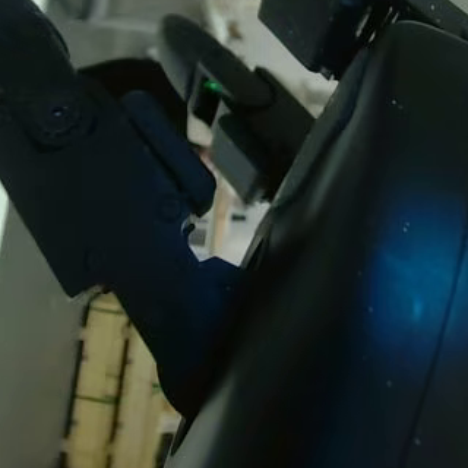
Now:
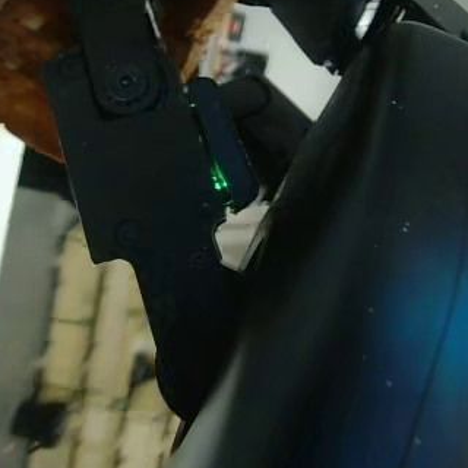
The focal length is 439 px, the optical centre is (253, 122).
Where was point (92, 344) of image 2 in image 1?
[117, 424]
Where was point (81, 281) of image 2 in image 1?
[104, 354]
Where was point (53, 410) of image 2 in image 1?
out of view
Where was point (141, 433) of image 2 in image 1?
out of view
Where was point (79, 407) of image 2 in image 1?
out of view
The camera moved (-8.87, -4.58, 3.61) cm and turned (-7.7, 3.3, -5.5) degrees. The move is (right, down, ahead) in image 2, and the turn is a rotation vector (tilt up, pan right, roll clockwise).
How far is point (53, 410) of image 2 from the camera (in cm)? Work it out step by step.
Match in image 1: out of view, so can't triangulate
Estimated depth ≈ 291.8 cm
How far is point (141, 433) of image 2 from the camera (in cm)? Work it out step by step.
Match in image 1: out of view, so can't triangulate
Estimated depth ≈ 313.9 cm
